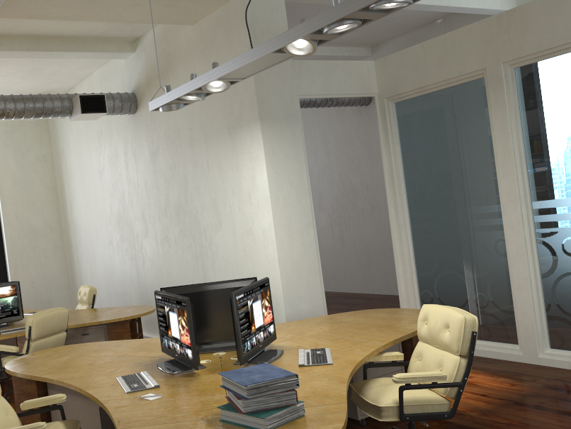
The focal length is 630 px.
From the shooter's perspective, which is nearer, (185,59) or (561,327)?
(561,327)

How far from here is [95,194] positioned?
10514mm

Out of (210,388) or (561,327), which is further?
(561,327)

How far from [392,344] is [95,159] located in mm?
7012

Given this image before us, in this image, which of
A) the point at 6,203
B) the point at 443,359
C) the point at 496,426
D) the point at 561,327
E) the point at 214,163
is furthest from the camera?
the point at 6,203

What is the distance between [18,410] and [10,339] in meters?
4.09

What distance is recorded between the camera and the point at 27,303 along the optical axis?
38.0 feet

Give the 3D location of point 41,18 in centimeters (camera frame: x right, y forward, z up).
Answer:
(-256, 632, 208)

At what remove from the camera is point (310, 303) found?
6965mm

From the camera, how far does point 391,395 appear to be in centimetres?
429

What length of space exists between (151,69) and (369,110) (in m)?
4.76

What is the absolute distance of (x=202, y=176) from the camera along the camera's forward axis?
7705 mm

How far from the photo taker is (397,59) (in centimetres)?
756

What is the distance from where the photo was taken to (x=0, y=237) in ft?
37.8

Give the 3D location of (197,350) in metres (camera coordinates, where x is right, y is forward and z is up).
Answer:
(-0.61, 4.36, -0.95)

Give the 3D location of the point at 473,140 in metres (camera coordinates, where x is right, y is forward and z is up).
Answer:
(1.90, 7.02, 0.77)

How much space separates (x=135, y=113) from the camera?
29.4ft

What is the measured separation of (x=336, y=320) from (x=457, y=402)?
5.89ft

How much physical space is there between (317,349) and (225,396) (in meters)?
1.15

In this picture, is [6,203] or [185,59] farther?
[6,203]

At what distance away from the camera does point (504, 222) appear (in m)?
6.79

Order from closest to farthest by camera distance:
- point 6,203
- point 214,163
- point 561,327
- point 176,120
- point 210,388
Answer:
point 210,388 < point 561,327 < point 214,163 < point 176,120 < point 6,203

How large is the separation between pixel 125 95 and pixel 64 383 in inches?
209
